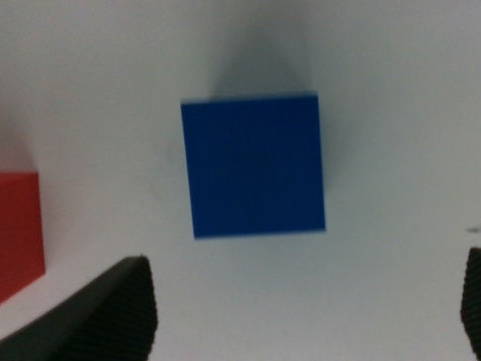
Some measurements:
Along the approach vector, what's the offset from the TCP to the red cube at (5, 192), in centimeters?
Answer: 7.2 centimeters along the approach axis.
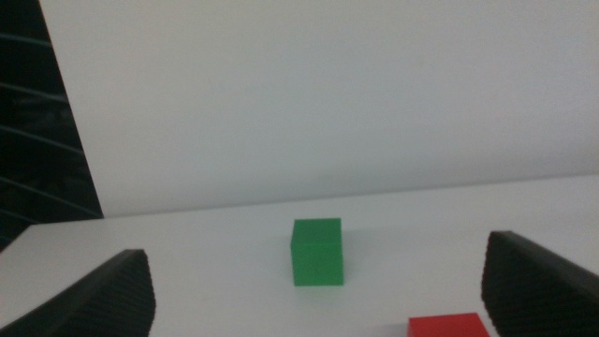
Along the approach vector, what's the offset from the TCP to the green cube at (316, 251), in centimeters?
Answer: 24.8 centimeters along the approach axis.
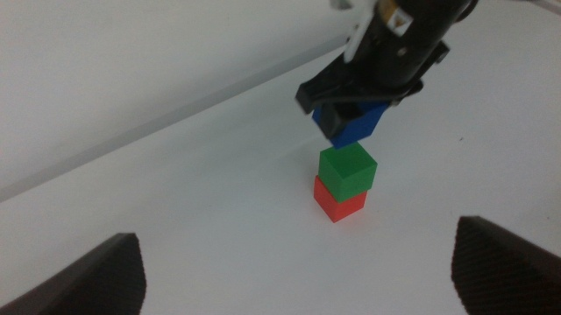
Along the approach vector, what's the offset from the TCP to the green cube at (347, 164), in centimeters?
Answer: 32.2 centimeters along the approach axis.
